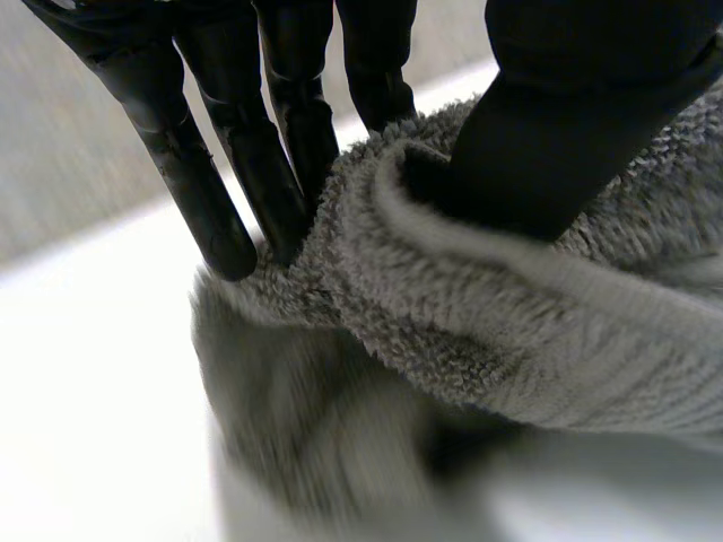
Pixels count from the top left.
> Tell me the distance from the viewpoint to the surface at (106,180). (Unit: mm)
Around 617 mm.
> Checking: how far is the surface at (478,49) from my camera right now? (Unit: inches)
Around 30.6 in.
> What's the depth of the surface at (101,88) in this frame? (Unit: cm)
Around 58.0 cm.
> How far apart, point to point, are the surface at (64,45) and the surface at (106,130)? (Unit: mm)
Around 105 mm.
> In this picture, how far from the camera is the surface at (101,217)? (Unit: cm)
Around 63.0 cm.
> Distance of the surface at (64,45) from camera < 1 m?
Yes.
